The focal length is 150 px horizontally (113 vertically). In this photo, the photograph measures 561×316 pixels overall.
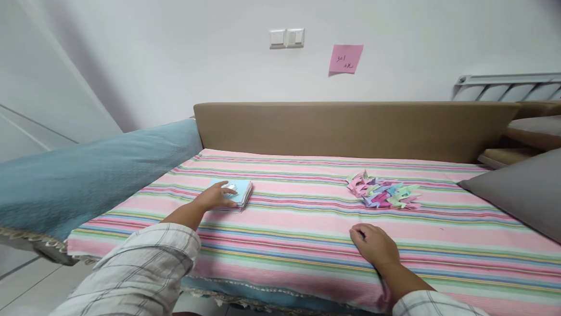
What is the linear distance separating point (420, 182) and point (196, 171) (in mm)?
960

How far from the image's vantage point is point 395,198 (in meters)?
0.482

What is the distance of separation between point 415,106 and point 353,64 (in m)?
0.420

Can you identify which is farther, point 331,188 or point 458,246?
point 331,188

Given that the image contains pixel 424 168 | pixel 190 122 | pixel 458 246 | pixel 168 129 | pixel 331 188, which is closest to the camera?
pixel 458 246

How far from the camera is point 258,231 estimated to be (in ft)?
1.291

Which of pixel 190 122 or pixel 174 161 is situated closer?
pixel 174 161

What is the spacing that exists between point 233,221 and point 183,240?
19.3cm

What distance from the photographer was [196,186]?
1.959 feet

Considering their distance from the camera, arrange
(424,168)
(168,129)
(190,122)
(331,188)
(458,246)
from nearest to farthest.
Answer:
(458,246)
(331,188)
(424,168)
(168,129)
(190,122)

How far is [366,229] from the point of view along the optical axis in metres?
0.373

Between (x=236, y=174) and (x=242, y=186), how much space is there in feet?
0.638

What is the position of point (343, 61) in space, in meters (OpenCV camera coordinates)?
(0.313, -0.633, 0.801)

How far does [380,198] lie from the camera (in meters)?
0.478

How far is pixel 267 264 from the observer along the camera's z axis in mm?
329

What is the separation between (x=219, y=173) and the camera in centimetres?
70.8

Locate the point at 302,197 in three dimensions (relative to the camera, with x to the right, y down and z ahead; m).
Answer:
(0.078, 0.186, 0.541)

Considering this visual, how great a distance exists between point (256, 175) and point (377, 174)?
1.713 ft

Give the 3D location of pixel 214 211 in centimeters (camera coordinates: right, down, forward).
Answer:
(-20.6, 22.3, 47.0)

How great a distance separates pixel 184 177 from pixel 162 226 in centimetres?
46.0

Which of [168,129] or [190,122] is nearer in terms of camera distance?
[168,129]

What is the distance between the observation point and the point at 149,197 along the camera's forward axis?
526mm

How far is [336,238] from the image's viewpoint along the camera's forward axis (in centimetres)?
38.0
